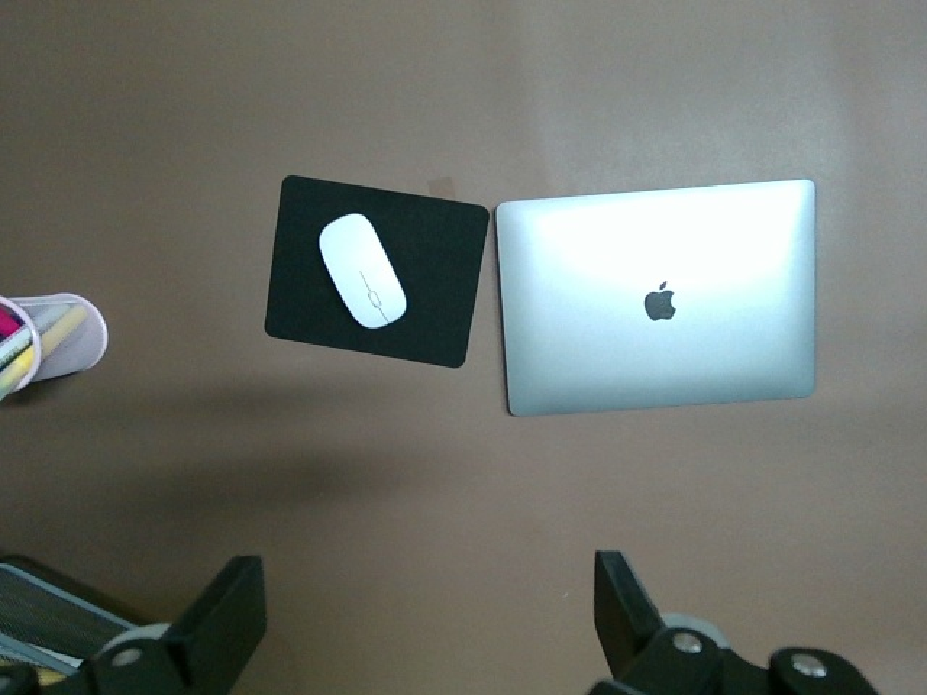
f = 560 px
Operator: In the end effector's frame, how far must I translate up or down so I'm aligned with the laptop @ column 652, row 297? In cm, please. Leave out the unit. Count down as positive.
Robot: -8
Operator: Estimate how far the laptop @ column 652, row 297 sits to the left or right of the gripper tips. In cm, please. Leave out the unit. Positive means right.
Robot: +19
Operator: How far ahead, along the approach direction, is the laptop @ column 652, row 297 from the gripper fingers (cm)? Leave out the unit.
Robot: 39
